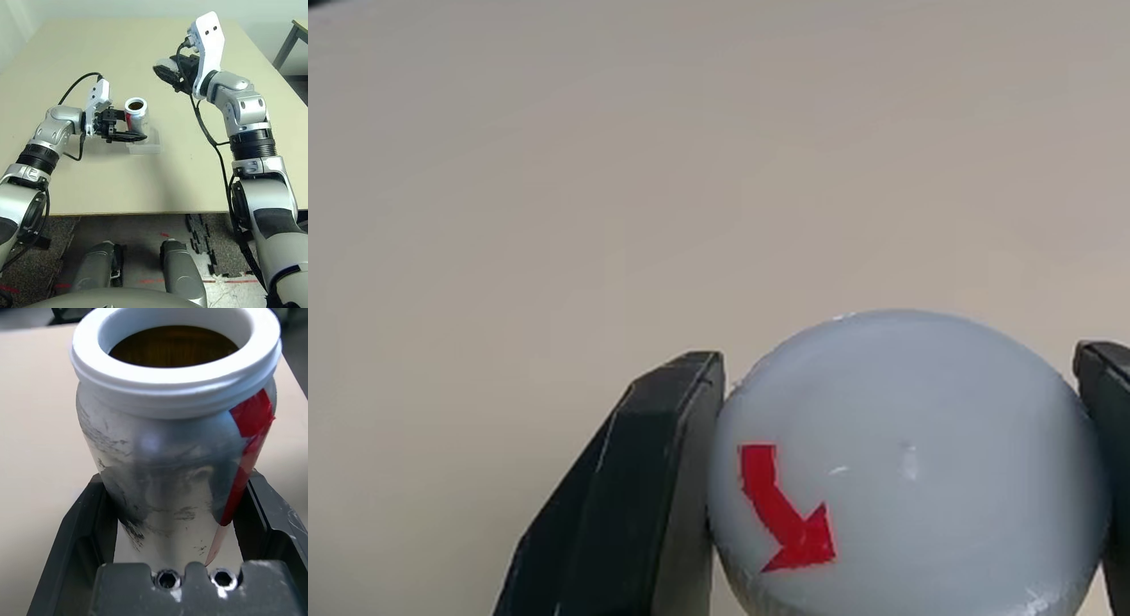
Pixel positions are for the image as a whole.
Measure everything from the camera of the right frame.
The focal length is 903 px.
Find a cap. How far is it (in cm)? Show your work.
Position in the image: (911, 500)
Endpoints: (708, 499), (1108, 499)
Size in pixels = 1108 - 708 = 400 px
True size ~ 4.8 cm
Distance = focal length * true size / size in pixels = 903 * 4.8 / 400 = 10.8 cm
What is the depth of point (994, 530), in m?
0.10
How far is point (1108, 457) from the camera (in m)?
0.11
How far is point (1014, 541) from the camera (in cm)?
10.2
